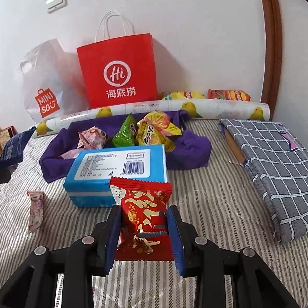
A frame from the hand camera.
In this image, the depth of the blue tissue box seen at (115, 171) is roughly 22.6 cm.
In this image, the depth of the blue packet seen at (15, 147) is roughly 14.5 cm.
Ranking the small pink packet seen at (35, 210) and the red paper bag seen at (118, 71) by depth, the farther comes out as the red paper bag.
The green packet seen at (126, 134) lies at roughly 35.0 cm from the camera.
